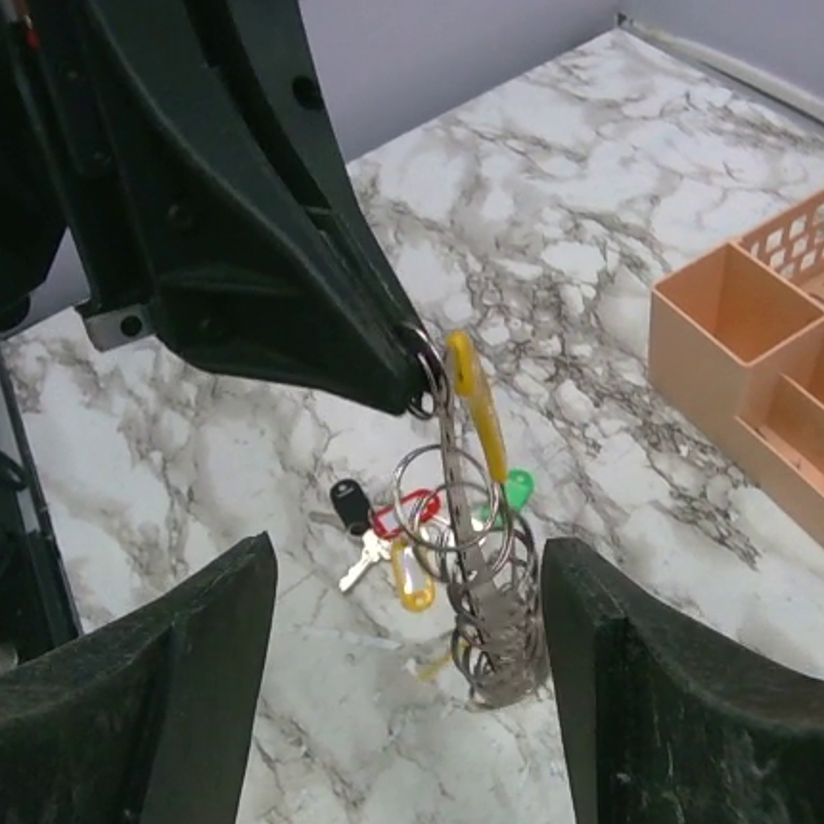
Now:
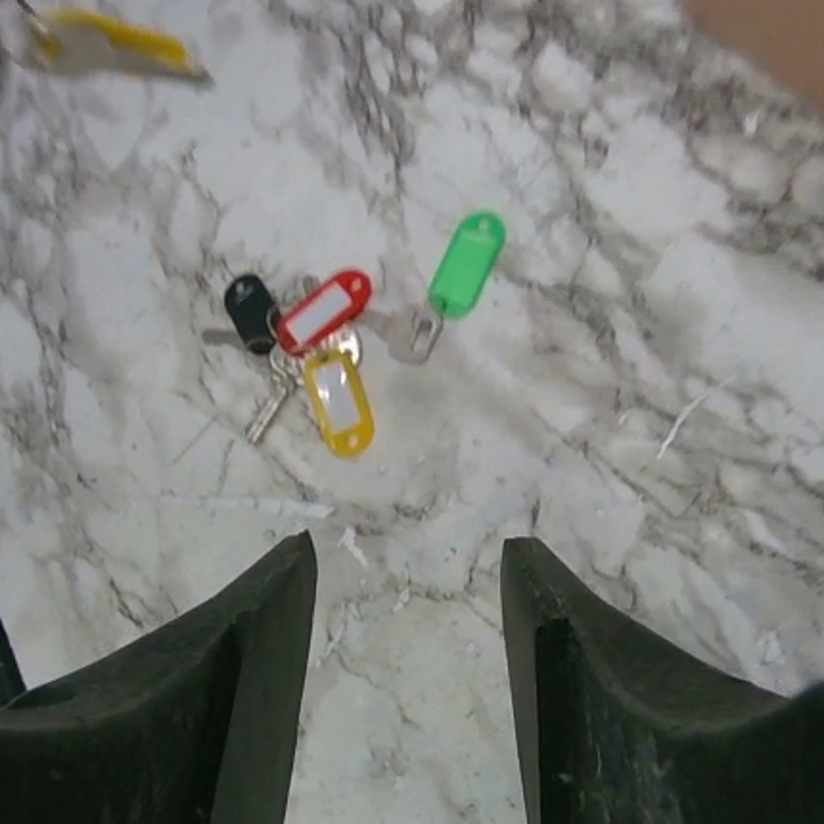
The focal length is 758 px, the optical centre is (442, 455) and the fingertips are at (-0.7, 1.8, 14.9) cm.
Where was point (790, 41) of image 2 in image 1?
[708, 413]
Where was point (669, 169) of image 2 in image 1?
[636, 466]
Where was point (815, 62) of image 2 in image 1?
[721, 426]
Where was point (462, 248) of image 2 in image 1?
[506, 490]
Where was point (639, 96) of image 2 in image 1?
[620, 421]
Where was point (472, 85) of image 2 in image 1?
[516, 392]
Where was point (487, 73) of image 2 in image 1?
[527, 388]
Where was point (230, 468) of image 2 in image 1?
[323, 608]
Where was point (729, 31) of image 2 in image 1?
[673, 398]
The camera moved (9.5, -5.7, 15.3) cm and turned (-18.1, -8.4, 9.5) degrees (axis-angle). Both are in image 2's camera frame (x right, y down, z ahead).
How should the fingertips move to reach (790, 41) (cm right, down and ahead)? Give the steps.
In image 1: (708, 413)
Lens distortion: small
With the camera's turn undone = (708, 413) rotated by (18.1, 8.4, -9.5) degrees = (836, 86)
Shift in x = 836 - 790 = 46 px
Pixels from centre = 836 - 442 = 394 px
Depth = (focal length * move right - pixels from centre * move ahead) / shift = (758 * 9.5 - 394 * 15.3) / 46 = (7201 - 6028.2) / 46 = 1172.8 / 46 = 25.5 cm
Right of the camera: about 11.9 cm
Down from the camera: about -14.2 cm
From the fingertips = (right, down, depth) - fingertips = (11.9, -14.2, 25.5) - (-0.7, 1.8, 14.9) = (12.6, -16.0, 10.6) cm
Would closing now pinch that exact spot? no
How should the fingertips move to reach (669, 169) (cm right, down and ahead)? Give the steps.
In image 1: (636, 466)
Lens distortion: small
With the camera's turn undone = (636, 466) rotated by (18.1, 8.4, -9.5) degrees = (753, 167)
Shift in x = 753 - 669 = 84 px
Pixels from centre = 753 - 442 = 311 px
Depth = (focal length * move right - pixels from centre * move ahead) / shift = (758 * 9.5 - 311 * 15.3) / 84 = (7201 - 4758.3) / 84 = 2442.7 / 84 = 29.1 cm
Right of the camera: about 8.8 cm
Down from the camera: about -11.1 cm
From the fingertips = (right, down, depth) - fingertips = (8.8, -11.1, 29.1) - (-0.7, 1.8, 14.9) = (9.5, -12.9, 14.2) cm
Would closing now pinch that exact spot? no
